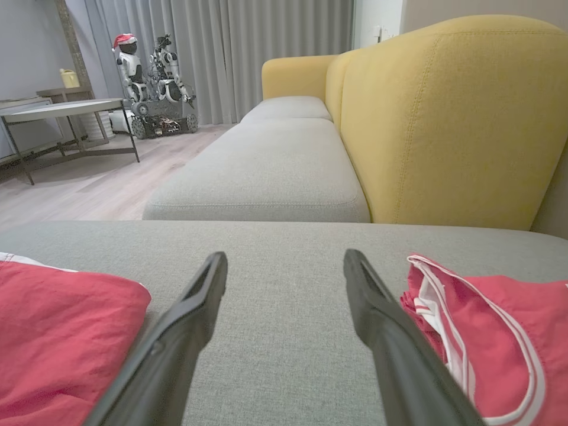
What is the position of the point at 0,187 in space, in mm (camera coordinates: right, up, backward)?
(-1984, 184, -1974)

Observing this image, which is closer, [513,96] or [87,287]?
[87,287]

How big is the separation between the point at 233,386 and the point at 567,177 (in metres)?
0.668

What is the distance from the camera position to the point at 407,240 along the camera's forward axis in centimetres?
42.8

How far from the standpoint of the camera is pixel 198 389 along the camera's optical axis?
0.745ft

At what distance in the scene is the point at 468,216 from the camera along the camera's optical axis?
57.7 cm

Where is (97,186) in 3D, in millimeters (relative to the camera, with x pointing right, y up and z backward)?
(-1186, 167, -1851)

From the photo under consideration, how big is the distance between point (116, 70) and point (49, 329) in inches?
167.91

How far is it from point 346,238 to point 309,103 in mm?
2053

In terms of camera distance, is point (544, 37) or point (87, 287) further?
point (544, 37)

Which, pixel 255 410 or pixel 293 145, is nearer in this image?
pixel 255 410

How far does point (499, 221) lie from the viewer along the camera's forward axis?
1.895 ft

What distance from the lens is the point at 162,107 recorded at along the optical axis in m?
3.288

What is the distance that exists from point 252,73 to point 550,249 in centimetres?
369.5

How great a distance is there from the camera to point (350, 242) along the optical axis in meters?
0.420

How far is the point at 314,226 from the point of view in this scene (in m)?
0.482

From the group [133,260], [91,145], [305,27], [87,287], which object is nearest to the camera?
[87,287]

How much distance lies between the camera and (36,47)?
8.865 feet

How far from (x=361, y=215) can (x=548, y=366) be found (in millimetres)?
492

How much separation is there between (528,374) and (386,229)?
0.279m

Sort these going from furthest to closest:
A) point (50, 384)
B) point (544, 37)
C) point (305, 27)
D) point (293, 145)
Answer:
point (305, 27), point (293, 145), point (544, 37), point (50, 384)

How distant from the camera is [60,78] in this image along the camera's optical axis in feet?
9.729

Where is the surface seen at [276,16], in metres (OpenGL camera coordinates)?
(-0.082, 2.156, -3.350)
